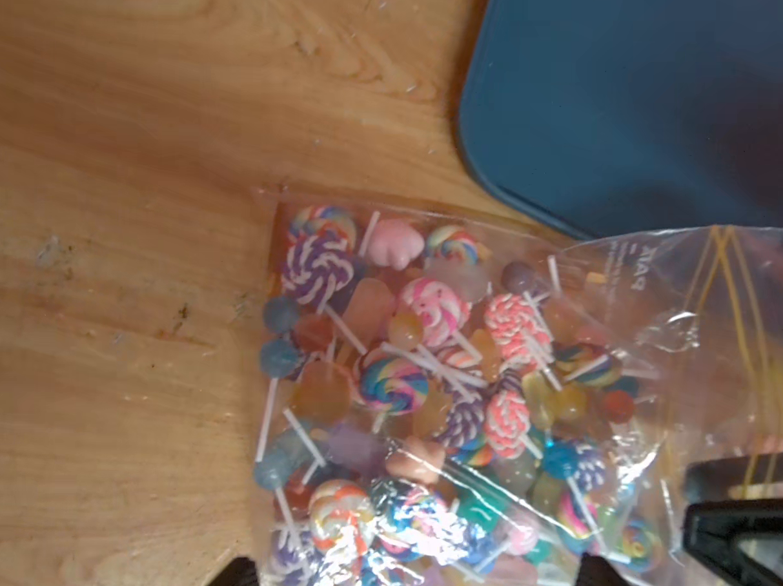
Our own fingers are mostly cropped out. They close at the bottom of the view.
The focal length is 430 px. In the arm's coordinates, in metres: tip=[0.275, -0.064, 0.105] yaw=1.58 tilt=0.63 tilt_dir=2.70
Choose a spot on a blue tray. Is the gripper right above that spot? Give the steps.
Blue tray: pixel (679, 91)
Where the gripper would land: (355, 493)
Error right in the image ~ 0.183 m
Error up in the image ~ 0.190 m
Image right, in the arm's axes = (cos(yaw), sin(yaw)) = (cos(1.58), sin(1.58)) = (-0.009, 1.000)
Image up, in the arm's axes = (-sin(yaw), cos(yaw)) = (-1.000, -0.009)
Move = error right * image right + error up * image up = 0.183 * (-0.009, 1.000) + 0.190 * (-1.000, -0.009) = (-0.192, 0.181) m
Goal = tip + move = (0.275, -0.064) + (-0.192, 0.181) = (0.083, 0.117) m
Distance to move = sqrt((-0.192)**2 + 0.181**2) = 0.264 m
Lined up (within 0.02 m)? 0.264 >= 0.02, so no
